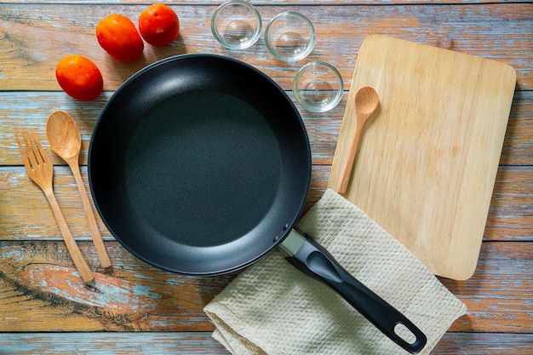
please estimate depth for the spot at pixel <259, 286>
Use m.
0.864
How far does the red tomato located at <119, 37> lie from the point of view of this shot in m?
0.834
Let me know the depth of the wooden spoon located at <70, 153>. Use m.
0.867
What's the depth of the empty glass bowl located at <289, 37> in this frame in m?
0.883
